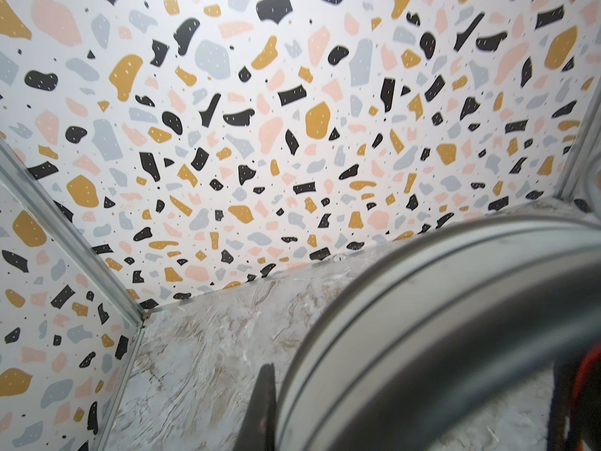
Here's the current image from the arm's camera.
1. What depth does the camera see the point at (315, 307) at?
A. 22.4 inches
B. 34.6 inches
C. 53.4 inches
A
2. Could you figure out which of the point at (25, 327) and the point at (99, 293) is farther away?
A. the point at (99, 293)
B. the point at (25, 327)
A
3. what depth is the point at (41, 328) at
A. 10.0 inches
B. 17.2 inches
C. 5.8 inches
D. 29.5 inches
B
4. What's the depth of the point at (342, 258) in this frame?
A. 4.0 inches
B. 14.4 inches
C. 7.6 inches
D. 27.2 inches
D
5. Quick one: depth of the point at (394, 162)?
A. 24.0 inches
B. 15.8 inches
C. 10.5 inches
A
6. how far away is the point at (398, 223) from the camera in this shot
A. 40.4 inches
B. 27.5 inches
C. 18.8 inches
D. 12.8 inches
B
